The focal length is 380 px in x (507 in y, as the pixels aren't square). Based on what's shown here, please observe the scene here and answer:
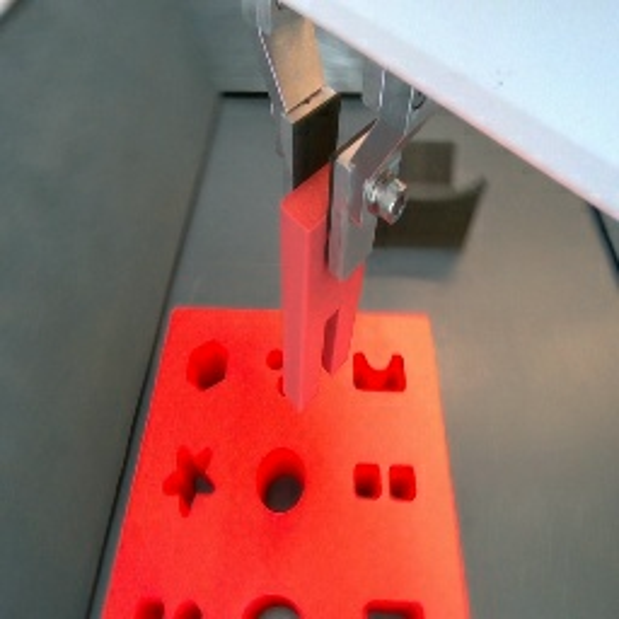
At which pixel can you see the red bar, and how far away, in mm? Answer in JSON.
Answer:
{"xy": [310, 303], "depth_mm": 160}

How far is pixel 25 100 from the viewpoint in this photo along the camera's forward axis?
13.46 inches

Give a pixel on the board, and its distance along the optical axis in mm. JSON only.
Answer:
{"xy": [230, 448], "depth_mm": 284}

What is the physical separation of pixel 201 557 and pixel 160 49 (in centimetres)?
46.6

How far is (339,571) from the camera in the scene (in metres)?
0.246

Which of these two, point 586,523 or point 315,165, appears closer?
point 315,165

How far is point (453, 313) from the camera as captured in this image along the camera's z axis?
0.394m

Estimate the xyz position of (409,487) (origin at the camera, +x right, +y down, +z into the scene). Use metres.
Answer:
(0.080, 0.097, 0.280)

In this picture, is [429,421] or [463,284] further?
[463,284]

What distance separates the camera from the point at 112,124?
1.329ft

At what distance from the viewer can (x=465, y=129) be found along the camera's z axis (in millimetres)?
532

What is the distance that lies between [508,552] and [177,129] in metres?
0.489

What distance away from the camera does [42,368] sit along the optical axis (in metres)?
0.296

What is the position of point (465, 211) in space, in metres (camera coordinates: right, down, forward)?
(0.171, -0.079, 0.395)

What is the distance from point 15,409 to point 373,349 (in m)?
0.276

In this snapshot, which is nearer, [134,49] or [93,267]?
[93,267]

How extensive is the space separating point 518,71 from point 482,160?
49.5 centimetres

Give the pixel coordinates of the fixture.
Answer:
[436,189]

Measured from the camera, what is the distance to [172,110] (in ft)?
1.585

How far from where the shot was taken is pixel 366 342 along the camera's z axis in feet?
1.058
